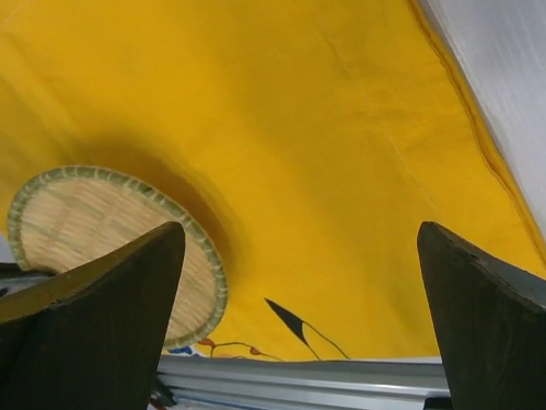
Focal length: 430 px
The gripper must shift which way to line up with the cloth at (236, 55), left or right?
=> left
